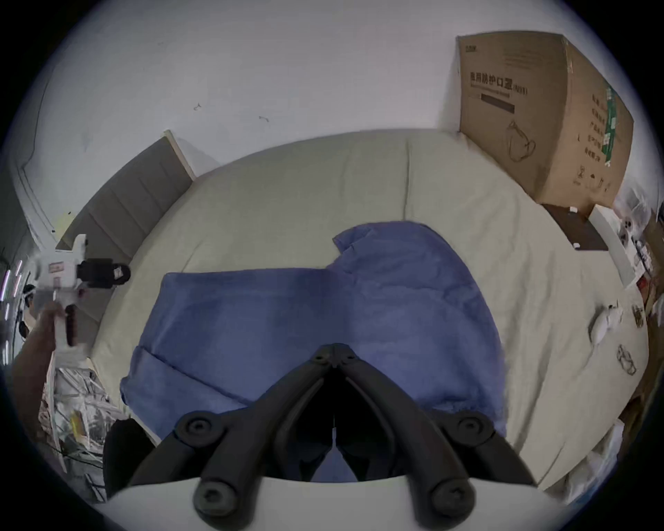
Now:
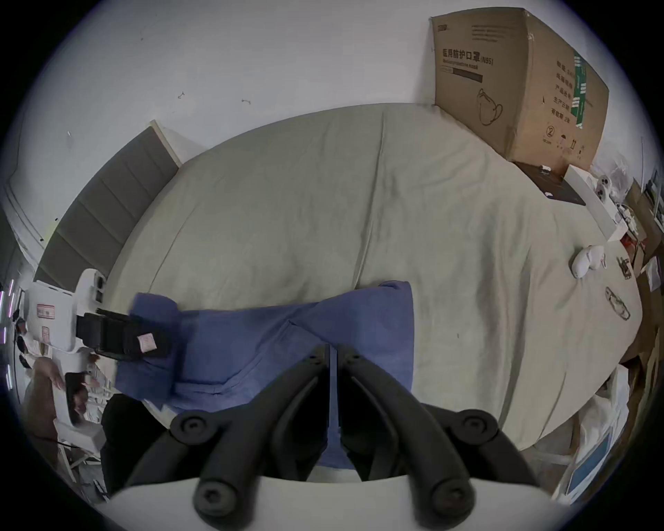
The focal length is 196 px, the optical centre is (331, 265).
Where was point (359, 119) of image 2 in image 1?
[382, 147]
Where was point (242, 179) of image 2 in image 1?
[254, 212]
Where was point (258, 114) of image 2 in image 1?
[276, 132]
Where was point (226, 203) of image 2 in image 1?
[235, 240]
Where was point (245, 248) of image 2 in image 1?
[254, 305]
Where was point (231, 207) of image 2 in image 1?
[240, 246]
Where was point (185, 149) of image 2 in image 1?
[200, 163]
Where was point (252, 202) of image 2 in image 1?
[264, 245]
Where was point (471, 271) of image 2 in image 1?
[494, 356]
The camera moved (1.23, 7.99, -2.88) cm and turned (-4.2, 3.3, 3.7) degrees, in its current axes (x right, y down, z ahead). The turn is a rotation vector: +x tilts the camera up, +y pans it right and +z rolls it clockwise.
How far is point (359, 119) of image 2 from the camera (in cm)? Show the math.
In image 1: (382, 147)
Lens distortion: too large to triangulate
Estimated depth ≈ 58.1 cm
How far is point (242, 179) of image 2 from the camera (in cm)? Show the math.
In image 1: (254, 212)
Lens distortion: too large to triangulate
Estimated depth ≈ 47.3 cm
